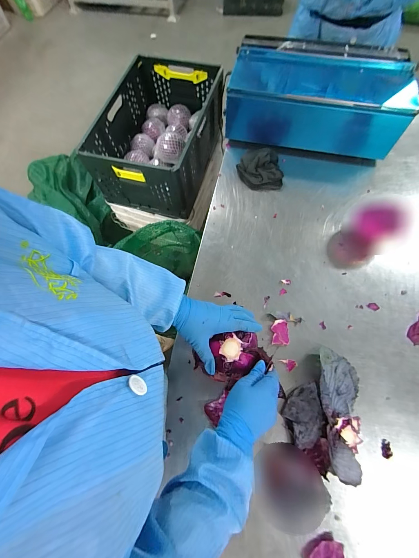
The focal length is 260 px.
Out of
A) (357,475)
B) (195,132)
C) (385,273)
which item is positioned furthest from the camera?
(195,132)

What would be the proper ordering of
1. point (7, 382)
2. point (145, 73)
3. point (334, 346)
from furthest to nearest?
1. point (145, 73)
2. point (334, 346)
3. point (7, 382)

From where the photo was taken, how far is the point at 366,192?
2.495ft

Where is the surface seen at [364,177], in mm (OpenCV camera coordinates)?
(482, -319, 780)

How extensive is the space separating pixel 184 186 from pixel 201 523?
3.190 feet

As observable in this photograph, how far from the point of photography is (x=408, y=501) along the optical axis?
1.687 feet

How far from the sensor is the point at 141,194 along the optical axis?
3.433 ft

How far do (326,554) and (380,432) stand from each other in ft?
0.767

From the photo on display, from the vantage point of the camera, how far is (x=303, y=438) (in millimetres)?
519

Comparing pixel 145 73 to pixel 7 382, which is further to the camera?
pixel 145 73

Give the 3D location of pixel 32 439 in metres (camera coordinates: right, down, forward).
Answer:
(-0.110, 0.098, 0.163)

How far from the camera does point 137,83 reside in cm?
114.1

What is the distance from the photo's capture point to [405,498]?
513 mm

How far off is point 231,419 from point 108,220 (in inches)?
49.50

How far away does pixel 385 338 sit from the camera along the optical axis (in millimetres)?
608

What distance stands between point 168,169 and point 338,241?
599mm

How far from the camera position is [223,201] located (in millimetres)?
754

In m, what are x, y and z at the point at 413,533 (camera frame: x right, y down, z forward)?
(0.368, 0.456, 0.497)

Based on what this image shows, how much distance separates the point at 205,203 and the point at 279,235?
0.795 m

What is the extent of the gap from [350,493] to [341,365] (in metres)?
0.226

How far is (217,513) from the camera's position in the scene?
321mm

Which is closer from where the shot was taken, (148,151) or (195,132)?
(195,132)

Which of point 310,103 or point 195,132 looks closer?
point 310,103
